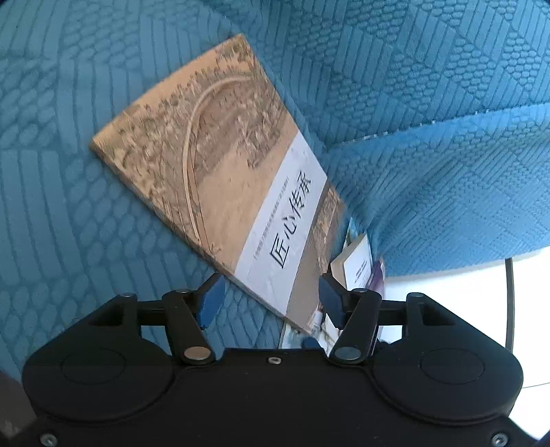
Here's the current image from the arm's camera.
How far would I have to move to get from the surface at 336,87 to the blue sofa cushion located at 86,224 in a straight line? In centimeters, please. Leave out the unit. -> 30.3
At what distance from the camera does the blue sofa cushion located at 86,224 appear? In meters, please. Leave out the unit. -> 0.099
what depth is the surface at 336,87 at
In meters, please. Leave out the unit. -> 0.286
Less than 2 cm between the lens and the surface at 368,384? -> no
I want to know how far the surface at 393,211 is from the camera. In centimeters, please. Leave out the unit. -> 38.8
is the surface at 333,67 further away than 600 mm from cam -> no
